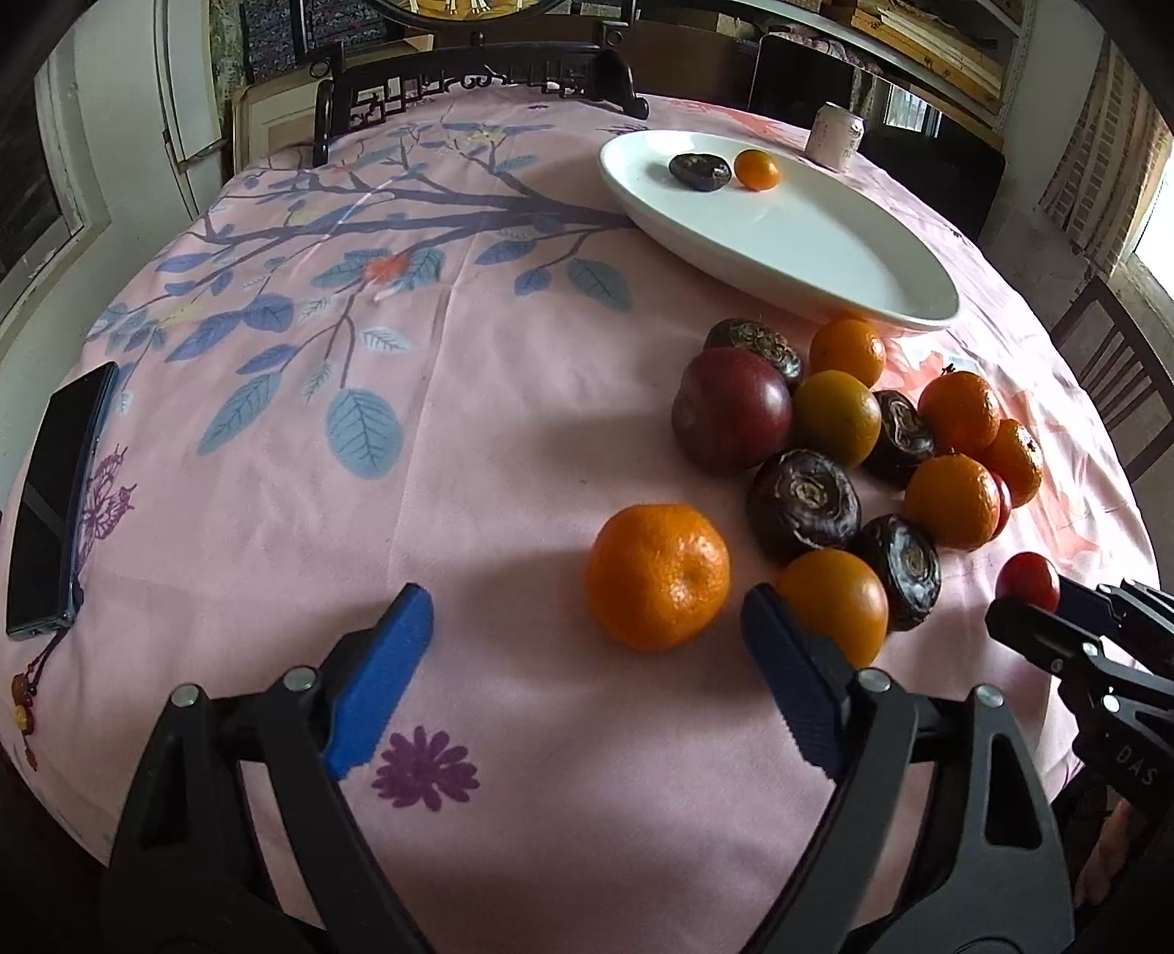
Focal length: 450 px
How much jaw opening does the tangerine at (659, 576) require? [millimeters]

roughly 36 mm

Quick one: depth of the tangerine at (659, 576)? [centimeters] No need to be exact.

Around 10 cm.

